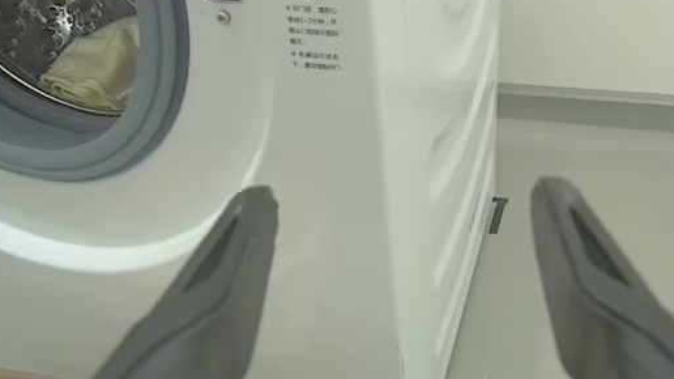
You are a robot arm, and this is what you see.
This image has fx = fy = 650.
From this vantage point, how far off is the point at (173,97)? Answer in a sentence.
Looking through the camera, the point at (173,97) is about 0.441 meters away.
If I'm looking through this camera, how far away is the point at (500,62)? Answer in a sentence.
The point at (500,62) appears at a camera distance of 1.008 meters.
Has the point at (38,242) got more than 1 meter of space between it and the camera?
no
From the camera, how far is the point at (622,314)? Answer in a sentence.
The camera sees the point at (622,314) at a depth of 0.082 meters.
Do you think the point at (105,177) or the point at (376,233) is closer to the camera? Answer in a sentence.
From the camera's viewpoint, the closer of the point at (105,177) and the point at (376,233) is the point at (376,233).
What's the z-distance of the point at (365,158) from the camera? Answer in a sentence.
The picture puts the point at (365,158) at a depth of 0.390 meters.
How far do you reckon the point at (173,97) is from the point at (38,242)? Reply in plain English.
Straight-line distance, the point at (173,97) to the point at (38,242): 0.237 meters.
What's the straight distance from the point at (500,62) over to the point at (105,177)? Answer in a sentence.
The actual distance between the point at (500,62) and the point at (105,177) is close to 0.684 meters.
